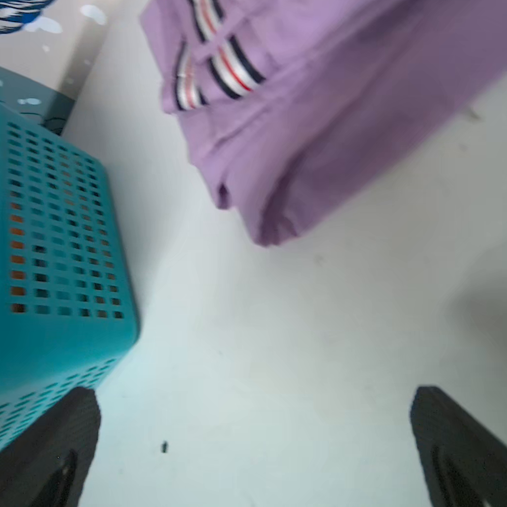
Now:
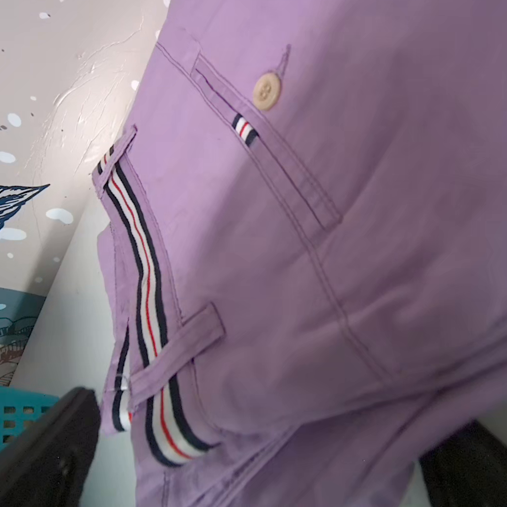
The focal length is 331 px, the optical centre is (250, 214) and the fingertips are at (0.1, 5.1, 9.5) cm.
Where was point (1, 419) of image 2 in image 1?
[57, 151]
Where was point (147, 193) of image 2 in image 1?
out of view
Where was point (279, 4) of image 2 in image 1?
out of view
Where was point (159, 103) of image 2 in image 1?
out of view
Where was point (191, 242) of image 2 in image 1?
out of view
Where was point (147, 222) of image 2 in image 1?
out of view
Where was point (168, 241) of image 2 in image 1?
out of view
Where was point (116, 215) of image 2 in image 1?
out of view
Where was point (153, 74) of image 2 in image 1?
out of view
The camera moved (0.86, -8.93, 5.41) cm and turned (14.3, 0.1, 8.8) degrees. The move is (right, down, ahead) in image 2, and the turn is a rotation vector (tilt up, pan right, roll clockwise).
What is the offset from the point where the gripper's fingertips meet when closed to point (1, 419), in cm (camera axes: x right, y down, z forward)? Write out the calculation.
In image 1: (57, 151)
Lens distortion: small, but non-square pixels can throw off triangulation
Estimated depth: about 23.3 cm
Right of the camera: about -17.6 cm
Down from the camera: about 13.5 cm
From the fingertips = (right, down, depth) - fingertips = (-17.6, 13.5, 23.3) - (0.1, 5.1, 9.5) = (-17.7, 8.4, 13.8) cm
If I closed now, would that point be between the fingertips? no
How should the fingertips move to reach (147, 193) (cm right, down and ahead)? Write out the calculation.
In image 1: out of view, so can't triangulate
Estimated depth: about 20.6 cm
Right of the camera = (x - centre x) * depth / focal length = (147 - 250) * 20.6 / 331 = -6.4 cm
Down from the camera = (y - centre y) * depth / focal length = (193 - 214) * 20.6 / 331 = -1.3 cm
From the fingertips = (right, down, depth) - fingertips = (-6.4, -1.3, 20.6) - (0.1, 5.1, 9.5) = (-6.5, -6.4, 11.1) cm
If I closed now, would that point be between the fingertips? no
